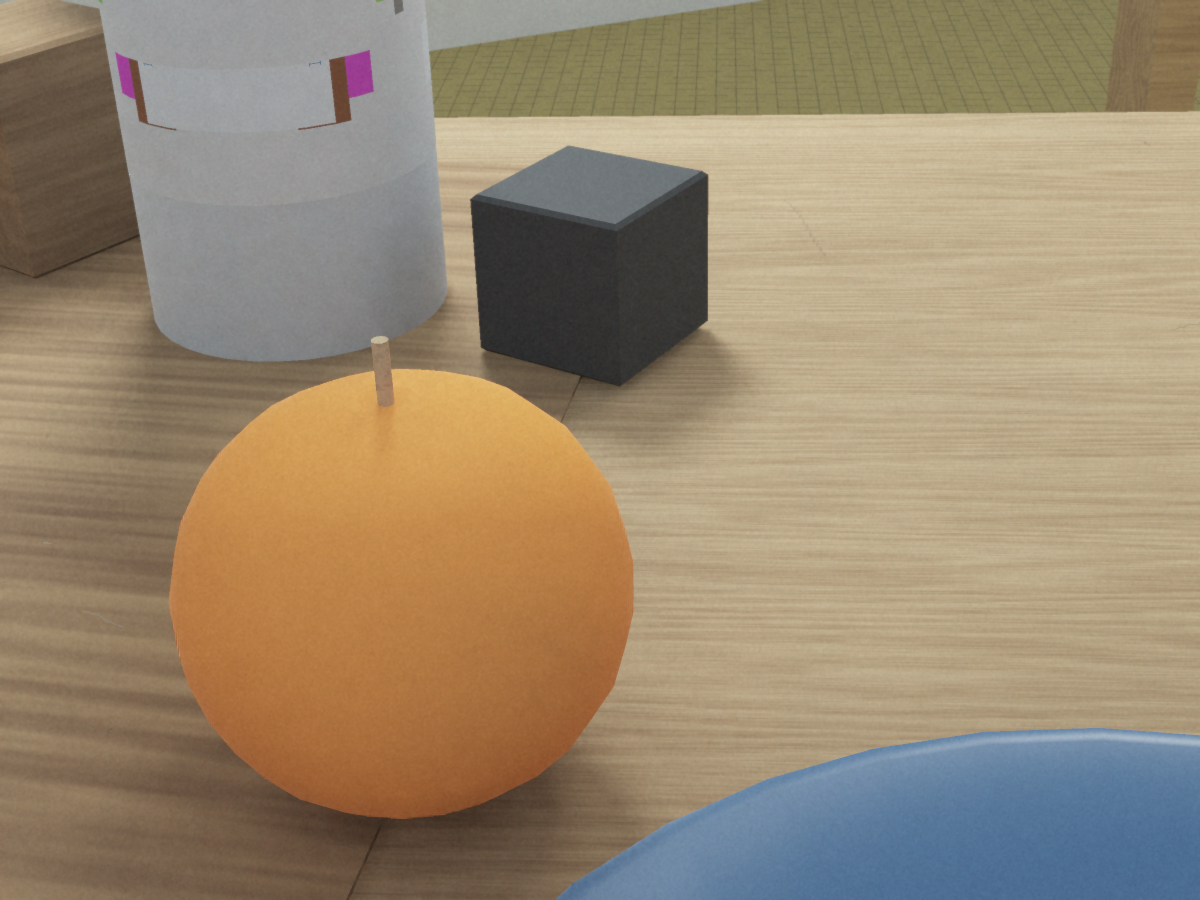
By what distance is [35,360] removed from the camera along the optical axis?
0.41m

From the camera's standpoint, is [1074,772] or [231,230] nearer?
[1074,772]

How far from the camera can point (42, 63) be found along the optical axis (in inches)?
17.19

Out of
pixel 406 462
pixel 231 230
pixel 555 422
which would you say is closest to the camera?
pixel 406 462

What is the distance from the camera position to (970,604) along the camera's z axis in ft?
1.02

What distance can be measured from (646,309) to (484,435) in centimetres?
15.4

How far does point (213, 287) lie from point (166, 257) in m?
0.01

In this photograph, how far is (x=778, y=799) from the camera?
0.777 feet

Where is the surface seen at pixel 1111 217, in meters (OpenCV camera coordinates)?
(0.144, -0.065, 0.473)

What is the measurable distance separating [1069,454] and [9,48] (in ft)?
0.93

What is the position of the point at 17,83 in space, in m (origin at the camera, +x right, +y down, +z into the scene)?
(-0.150, -0.094, 0.432)

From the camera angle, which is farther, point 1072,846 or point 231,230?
point 231,230

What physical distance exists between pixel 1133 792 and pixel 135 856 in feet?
0.49

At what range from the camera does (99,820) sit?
0.27m

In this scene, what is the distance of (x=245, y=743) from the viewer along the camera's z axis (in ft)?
0.79

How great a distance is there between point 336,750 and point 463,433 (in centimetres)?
4.8

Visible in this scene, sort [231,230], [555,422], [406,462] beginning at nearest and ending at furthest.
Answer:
[406,462] → [555,422] → [231,230]

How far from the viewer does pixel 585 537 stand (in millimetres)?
242

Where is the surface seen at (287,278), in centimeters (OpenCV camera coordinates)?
(-7.4, -4.0, 39.6)

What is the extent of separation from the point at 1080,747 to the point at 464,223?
28.2cm

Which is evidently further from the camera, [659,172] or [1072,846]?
[659,172]

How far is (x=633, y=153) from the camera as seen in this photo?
531mm

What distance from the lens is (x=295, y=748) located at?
0.23 metres
